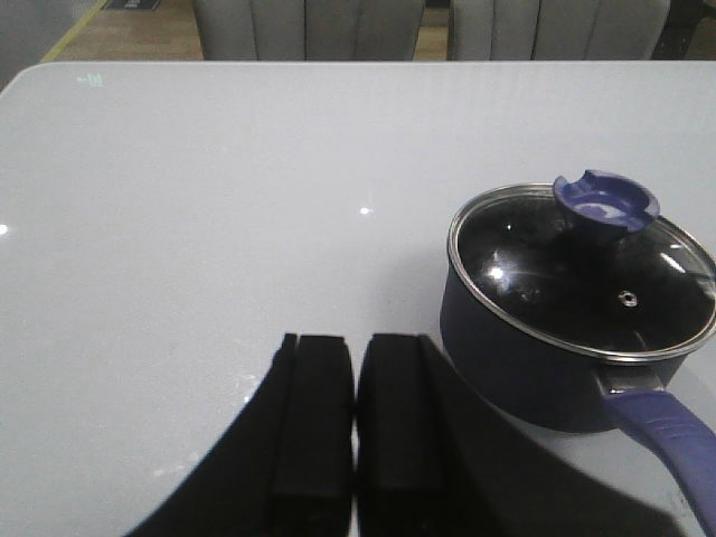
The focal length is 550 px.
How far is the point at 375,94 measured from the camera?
0.76 meters

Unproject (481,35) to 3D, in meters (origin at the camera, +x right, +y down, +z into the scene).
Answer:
(0.268, -0.460, 1.212)

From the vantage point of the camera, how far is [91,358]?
39.4 centimetres

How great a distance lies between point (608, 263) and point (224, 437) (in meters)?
0.31

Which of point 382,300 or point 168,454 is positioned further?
point 382,300

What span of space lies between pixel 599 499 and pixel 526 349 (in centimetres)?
25.9

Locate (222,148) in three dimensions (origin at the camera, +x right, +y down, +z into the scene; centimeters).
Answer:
(-15.5, -11.1, 62.6)

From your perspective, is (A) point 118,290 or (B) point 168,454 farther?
(A) point 118,290

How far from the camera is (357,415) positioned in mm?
105

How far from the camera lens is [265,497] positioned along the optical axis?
0.232 feet

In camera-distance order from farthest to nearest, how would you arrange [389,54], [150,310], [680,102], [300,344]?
[389,54], [680,102], [150,310], [300,344]

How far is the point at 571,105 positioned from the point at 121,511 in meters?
0.70

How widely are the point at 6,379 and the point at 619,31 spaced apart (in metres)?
1.31

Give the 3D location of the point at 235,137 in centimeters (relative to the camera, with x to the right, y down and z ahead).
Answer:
(-14.5, -12.8, 64.8)

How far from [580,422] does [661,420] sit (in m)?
0.09

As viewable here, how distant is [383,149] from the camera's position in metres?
0.65

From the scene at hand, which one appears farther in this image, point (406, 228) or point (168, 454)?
point (406, 228)

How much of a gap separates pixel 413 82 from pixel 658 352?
579 millimetres

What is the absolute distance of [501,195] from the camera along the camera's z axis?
0.41m

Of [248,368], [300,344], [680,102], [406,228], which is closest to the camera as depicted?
[300,344]

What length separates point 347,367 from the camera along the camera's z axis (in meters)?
0.11

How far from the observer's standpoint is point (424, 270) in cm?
48.1

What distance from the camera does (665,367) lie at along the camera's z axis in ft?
1.03
